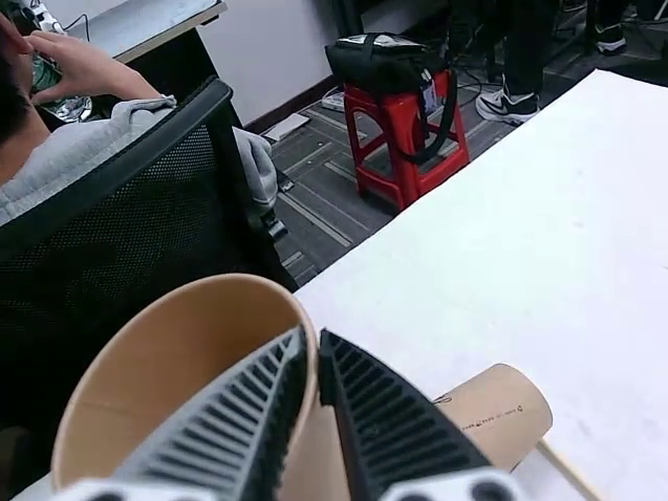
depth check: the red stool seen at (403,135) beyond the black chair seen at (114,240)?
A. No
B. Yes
B
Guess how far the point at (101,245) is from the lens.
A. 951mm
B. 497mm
B
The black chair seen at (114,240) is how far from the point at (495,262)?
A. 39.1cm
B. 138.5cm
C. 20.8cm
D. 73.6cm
A
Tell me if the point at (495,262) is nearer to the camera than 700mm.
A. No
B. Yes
B
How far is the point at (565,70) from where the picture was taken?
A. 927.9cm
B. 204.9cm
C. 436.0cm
B
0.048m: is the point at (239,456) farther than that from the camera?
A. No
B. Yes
B
